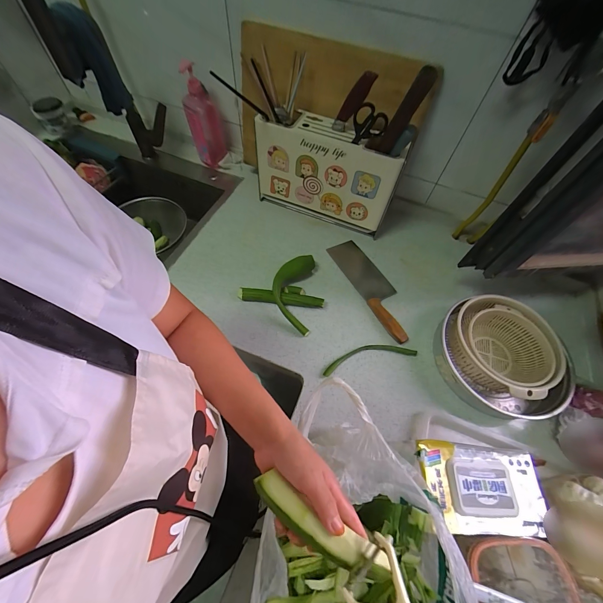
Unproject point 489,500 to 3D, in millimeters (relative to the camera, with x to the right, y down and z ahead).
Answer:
(275, 292, 406)

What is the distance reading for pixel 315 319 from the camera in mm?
646

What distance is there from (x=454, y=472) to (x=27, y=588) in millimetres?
474

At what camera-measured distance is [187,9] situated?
0.55 metres

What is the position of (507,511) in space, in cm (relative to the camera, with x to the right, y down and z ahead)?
(30.4, 31.0, 40.8)

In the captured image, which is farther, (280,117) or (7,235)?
(280,117)

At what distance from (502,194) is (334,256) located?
1.413 feet

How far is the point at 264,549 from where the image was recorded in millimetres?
322

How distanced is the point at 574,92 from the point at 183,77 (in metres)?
0.82

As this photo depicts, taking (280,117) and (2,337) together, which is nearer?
(2,337)

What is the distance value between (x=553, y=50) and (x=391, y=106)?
11.29 inches

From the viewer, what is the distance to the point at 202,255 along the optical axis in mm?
726

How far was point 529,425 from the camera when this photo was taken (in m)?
0.58

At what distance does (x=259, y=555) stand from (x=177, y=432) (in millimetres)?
206

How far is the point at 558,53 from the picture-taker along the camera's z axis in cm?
46.3

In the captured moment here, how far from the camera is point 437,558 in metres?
0.36

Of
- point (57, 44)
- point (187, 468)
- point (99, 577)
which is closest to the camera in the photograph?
point (99, 577)

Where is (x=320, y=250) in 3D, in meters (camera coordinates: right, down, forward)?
(0.052, -0.141, 0.762)

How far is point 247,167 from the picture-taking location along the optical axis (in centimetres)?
87.2

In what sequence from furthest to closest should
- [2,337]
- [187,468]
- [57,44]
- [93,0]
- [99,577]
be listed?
[93,0], [57,44], [187,468], [99,577], [2,337]

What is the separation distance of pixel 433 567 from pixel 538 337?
46.4 centimetres

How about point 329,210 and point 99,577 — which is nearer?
point 99,577

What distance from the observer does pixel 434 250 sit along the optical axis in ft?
2.50
